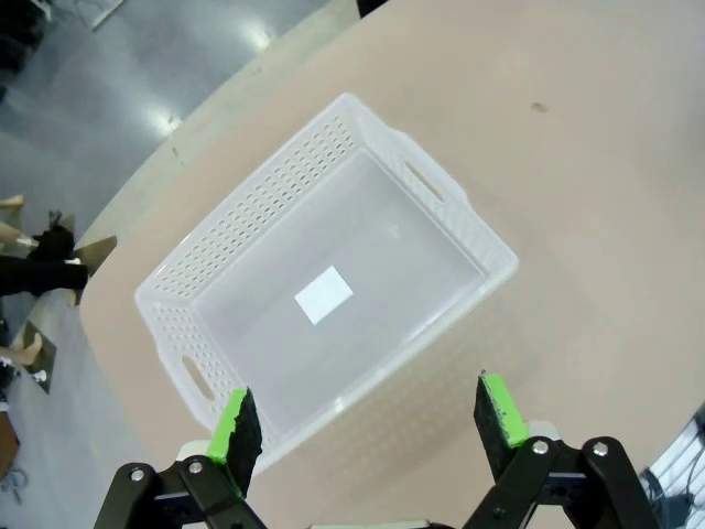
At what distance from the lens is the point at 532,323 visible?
1.100ft

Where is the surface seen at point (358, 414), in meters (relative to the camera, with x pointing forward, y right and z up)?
(0.363, 0.006, -0.137)

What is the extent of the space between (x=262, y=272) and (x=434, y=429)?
23.0cm

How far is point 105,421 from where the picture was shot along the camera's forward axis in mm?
1414

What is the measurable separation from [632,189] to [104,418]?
1888 millimetres

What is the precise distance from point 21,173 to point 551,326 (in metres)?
2.84

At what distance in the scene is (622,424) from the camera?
0.976ft

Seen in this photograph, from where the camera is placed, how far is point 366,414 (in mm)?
361

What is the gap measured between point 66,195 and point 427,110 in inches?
80.18

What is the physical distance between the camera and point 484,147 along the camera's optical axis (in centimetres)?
36.9

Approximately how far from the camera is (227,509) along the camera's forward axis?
0.08 metres

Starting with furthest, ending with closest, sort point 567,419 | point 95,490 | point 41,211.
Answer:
point 41,211 → point 95,490 → point 567,419

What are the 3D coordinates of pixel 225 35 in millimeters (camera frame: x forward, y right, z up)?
(1572, -590, 1090)

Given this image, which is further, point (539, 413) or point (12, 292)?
point (12, 292)

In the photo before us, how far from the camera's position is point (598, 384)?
1.019 ft

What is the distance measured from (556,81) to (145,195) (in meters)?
1.59

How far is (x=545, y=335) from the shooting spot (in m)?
0.33

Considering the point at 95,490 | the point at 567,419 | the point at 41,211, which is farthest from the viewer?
the point at 41,211

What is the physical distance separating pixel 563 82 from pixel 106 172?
6.228ft

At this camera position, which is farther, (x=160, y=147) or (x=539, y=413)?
(x=160, y=147)

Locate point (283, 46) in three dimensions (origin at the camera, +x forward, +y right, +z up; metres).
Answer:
(1.470, -0.286, 0.931)

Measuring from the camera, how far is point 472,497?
1.062ft

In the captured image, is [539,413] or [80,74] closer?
[539,413]
